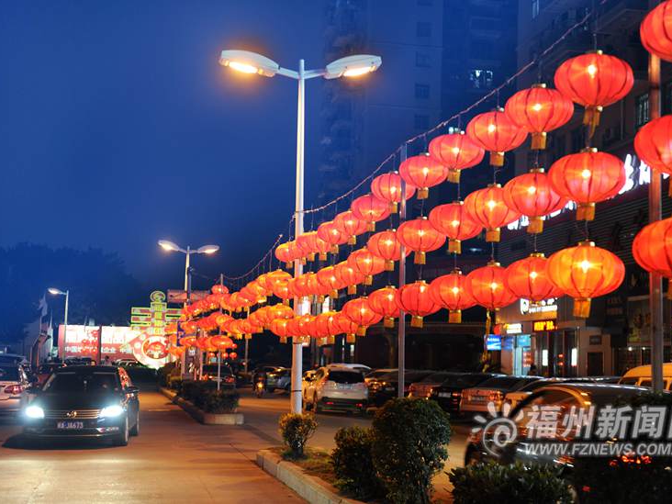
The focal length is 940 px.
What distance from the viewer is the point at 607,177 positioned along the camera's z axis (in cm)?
1091

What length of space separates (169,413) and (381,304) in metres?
15.9

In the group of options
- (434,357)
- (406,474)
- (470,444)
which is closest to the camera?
(406,474)

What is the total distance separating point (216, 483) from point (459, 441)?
9.99 meters

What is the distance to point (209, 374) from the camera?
55036mm

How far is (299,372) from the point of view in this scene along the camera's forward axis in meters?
19.6

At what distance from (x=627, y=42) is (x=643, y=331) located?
9.44 meters

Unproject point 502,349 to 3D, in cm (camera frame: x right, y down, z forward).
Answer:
(793, 463, 4478)

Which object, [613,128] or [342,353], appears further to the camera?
[342,353]

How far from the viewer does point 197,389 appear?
31773mm

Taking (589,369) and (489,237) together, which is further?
(589,369)

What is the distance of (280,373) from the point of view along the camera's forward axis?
5304 cm

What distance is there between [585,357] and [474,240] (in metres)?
37.4

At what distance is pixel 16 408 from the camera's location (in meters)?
25.4

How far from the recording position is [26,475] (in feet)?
49.4

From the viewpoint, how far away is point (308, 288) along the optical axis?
866 inches

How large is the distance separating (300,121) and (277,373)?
33118mm

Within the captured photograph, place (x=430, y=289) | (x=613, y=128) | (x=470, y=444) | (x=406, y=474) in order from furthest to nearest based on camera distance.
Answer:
1. (x=613, y=128)
2. (x=430, y=289)
3. (x=470, y=444)
4. (x=406, y=474)

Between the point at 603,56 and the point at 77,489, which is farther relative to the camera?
the point at 77,489

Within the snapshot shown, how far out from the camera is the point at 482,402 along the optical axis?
28.5 metres

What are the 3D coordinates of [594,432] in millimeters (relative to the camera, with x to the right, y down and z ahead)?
(2335, 1635, 8485)

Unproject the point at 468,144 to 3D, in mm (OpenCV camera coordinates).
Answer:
(2052, -1661, 14563)

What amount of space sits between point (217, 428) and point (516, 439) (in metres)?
16.0
